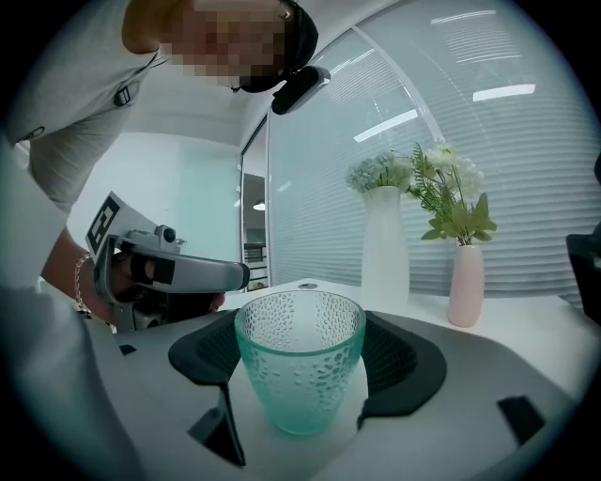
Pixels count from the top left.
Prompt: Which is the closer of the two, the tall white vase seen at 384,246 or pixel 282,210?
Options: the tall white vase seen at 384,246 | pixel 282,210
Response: the tall white vase seen at 384,246

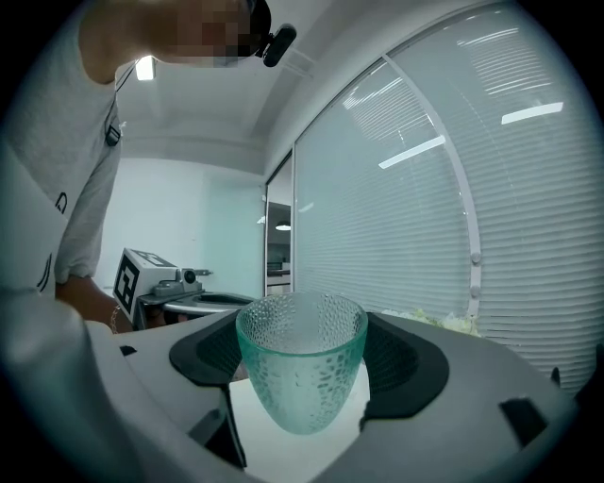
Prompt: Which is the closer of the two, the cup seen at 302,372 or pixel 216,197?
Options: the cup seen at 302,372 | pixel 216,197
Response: the cup seen at 302,372

